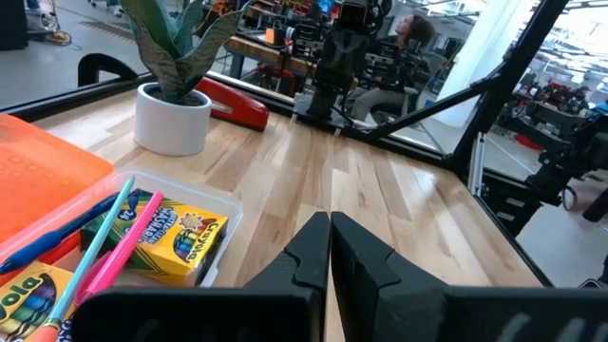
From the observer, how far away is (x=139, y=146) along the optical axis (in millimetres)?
430

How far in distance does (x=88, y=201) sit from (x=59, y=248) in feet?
0.17

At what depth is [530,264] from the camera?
1.555 ft

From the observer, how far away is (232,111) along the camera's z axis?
59.6cm

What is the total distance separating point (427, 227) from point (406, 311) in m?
0.47

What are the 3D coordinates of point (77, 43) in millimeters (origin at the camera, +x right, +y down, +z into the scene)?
(-2684, -1530, 3569)

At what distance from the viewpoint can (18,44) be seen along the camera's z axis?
115.34 inches

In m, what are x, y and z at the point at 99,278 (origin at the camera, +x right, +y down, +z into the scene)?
(-0.138, 0.070, 0.203)

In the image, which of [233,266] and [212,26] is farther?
[212,26]

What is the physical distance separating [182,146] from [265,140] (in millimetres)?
183

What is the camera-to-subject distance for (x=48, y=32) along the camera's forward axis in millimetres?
3343

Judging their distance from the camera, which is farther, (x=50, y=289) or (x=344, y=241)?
(x=50, y=289)

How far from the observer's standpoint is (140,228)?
0.26 metres

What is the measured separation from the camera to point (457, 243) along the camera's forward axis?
1.534ft

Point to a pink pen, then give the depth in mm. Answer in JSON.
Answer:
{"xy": [120, 249], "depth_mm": 230}

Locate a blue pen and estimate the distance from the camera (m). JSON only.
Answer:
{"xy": [57, 237], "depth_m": 0.232}

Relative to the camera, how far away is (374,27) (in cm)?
59.5

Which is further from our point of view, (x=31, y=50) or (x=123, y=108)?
(x=31, y=50)

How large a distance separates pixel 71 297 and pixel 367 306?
213mm
